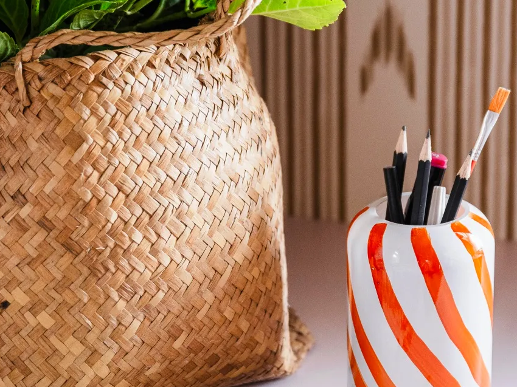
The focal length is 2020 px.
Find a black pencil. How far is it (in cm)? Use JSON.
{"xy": [419, 188], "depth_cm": 116.4}
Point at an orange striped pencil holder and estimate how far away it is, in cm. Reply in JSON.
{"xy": [419, 327], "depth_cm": 113.8}
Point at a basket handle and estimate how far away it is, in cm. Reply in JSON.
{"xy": [151, 39], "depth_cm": 113.2}
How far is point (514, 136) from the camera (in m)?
1.460
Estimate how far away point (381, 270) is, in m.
1.139
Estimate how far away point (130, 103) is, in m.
1.113
